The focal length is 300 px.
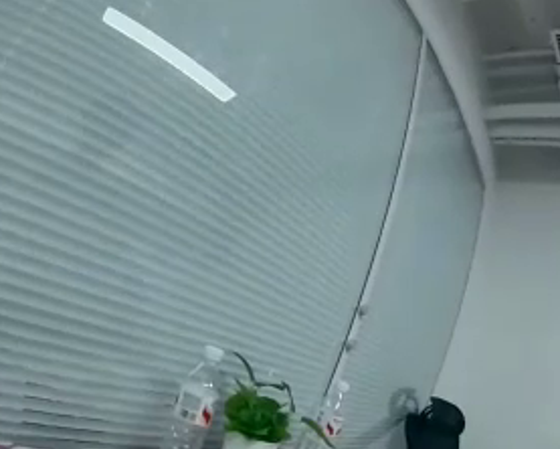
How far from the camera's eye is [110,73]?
0.439 meters

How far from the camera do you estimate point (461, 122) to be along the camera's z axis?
1.586m

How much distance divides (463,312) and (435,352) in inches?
15.12

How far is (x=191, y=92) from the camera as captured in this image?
0.533 metres

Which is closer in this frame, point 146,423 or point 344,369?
point 146,423

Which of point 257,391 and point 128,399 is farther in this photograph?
point 257,391

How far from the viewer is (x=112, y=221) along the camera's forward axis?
424 mm

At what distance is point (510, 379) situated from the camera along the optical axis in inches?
53.83

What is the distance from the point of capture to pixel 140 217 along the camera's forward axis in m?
0.456

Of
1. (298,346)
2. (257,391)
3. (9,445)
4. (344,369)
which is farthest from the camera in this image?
(344,369)

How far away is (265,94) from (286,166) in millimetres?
153

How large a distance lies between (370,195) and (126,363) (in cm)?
77.0

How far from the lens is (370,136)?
0.918 meters

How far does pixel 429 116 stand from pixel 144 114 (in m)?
1.145

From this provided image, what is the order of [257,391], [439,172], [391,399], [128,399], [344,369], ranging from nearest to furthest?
[128,399]
[257,391]
[344,369]
[391,399]
[439,172]

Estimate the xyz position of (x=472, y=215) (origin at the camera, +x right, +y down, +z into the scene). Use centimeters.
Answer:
(109.6, -11.0, 172.9)

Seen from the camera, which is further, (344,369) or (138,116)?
(344,369)

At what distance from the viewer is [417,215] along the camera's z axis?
1.143 m

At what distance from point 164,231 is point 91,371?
25.4 centimetres

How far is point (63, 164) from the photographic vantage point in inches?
15.07

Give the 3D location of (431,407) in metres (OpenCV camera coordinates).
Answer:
(0.799, 0.838, 1.287)

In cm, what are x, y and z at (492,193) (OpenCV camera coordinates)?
(137.7, -28.3, 194.9)

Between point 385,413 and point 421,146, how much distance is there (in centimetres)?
105.1
